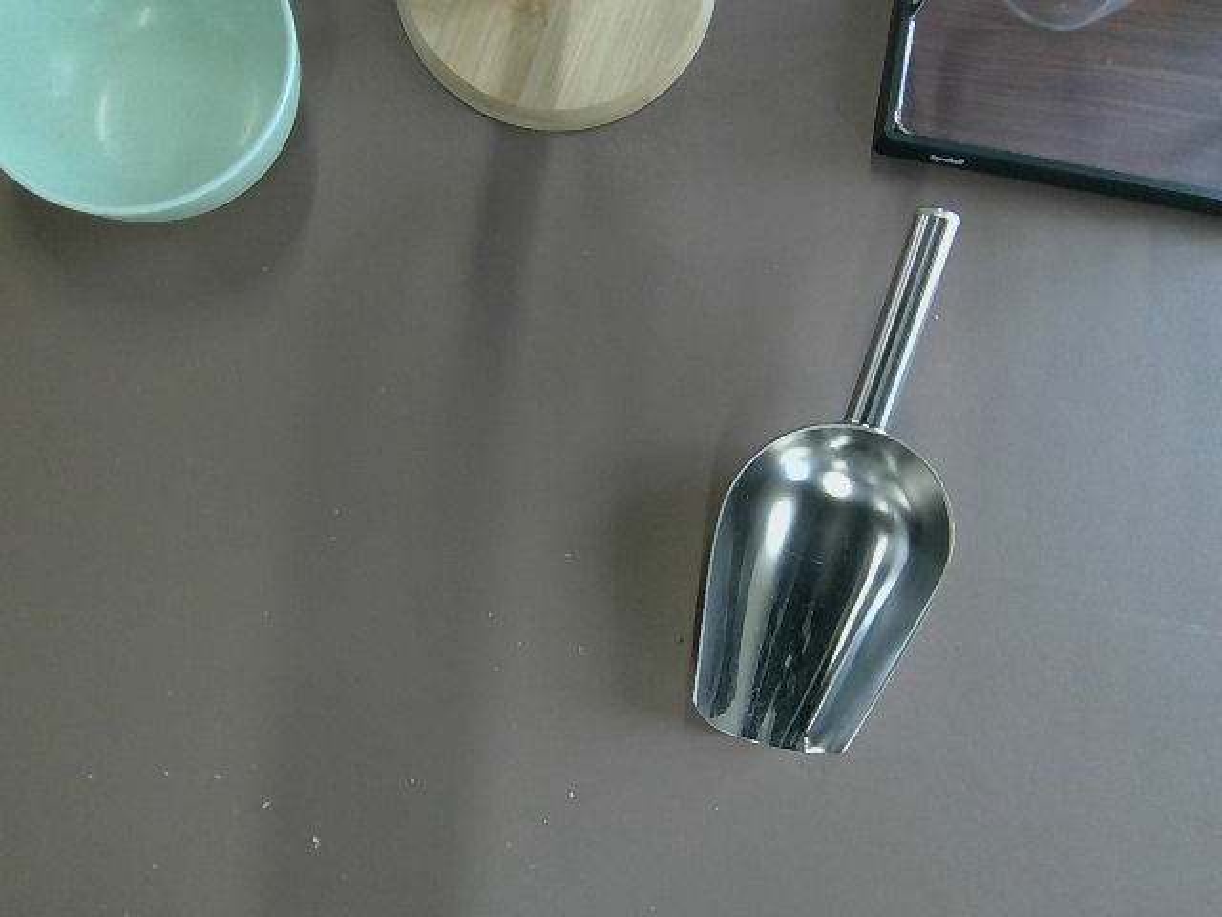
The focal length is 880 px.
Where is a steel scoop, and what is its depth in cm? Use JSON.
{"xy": [833, 535], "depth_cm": 38.1}
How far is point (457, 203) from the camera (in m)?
0.409
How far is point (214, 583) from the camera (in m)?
0.393
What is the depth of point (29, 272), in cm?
40.0
